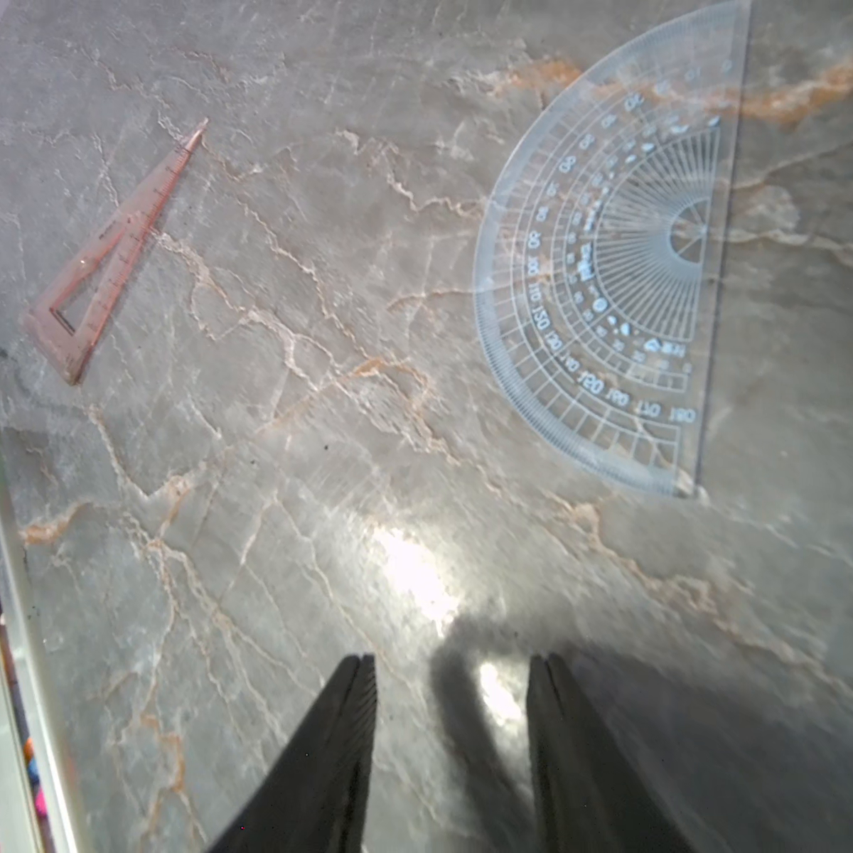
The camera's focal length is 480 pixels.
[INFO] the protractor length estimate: 97 mm
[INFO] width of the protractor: 56 mm
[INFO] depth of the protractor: 112 mm
